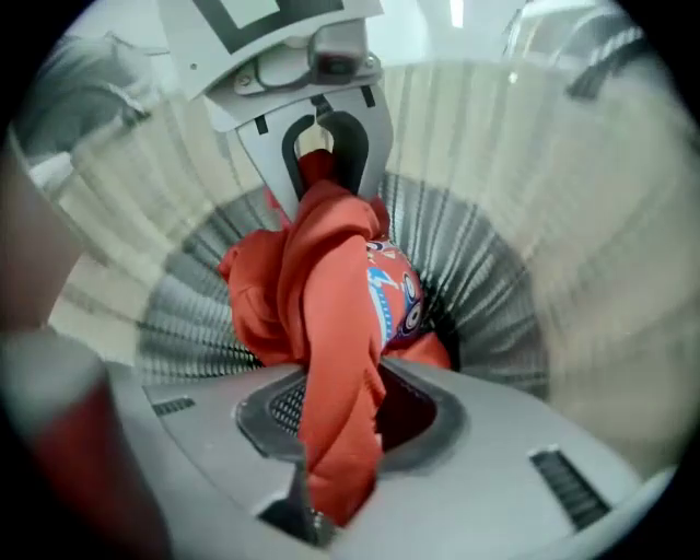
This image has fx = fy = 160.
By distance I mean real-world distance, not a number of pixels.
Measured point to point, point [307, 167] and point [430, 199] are 15 centimeters apart.
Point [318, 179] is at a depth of 12 centimeters.
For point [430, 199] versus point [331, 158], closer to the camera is point [331, 158].
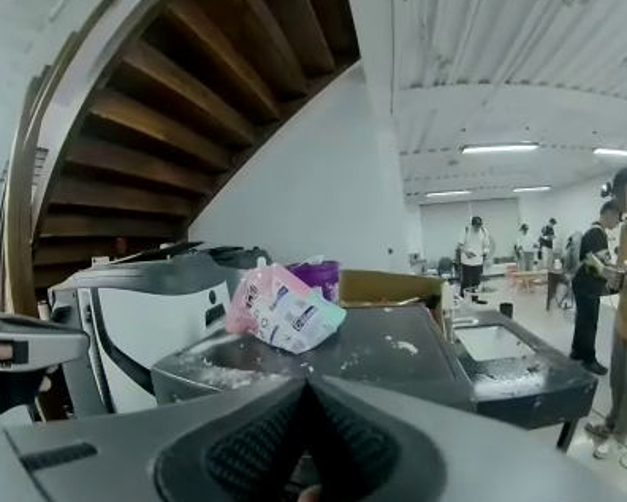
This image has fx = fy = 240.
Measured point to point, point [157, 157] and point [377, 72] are 166 centimeters apart.
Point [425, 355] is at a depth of 37 centimeters.
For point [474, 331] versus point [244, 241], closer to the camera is point [474, 331].
